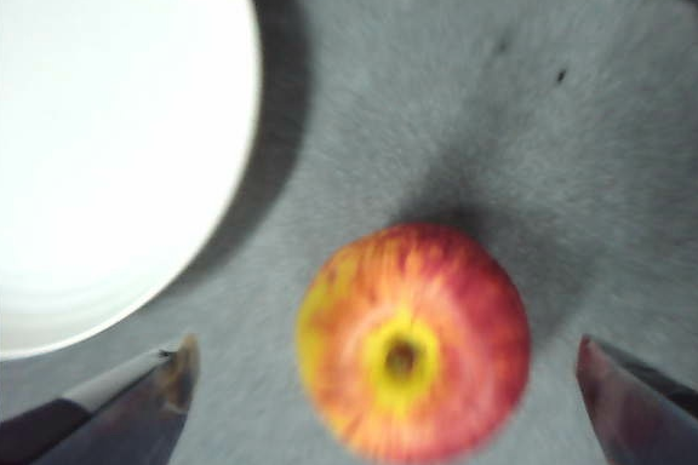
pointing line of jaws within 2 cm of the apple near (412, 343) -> Yes.
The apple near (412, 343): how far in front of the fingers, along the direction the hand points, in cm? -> 1.4 cm.
